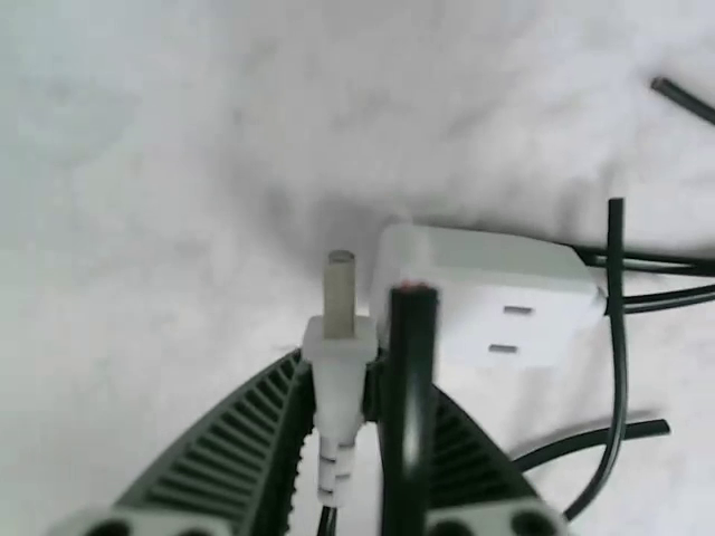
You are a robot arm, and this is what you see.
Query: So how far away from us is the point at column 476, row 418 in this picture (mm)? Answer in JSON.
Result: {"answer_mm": 165}
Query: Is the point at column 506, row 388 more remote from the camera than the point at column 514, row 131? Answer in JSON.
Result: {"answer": true}
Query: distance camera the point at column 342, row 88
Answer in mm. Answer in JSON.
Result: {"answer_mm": 124}
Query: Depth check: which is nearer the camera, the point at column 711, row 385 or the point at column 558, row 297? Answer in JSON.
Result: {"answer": "point at column 558, row 297"}
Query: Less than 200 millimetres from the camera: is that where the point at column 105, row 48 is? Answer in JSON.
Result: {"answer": true}
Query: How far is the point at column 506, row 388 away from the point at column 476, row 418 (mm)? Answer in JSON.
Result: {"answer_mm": 15}
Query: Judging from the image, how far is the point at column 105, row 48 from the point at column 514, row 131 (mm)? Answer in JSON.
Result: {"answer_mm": 101}
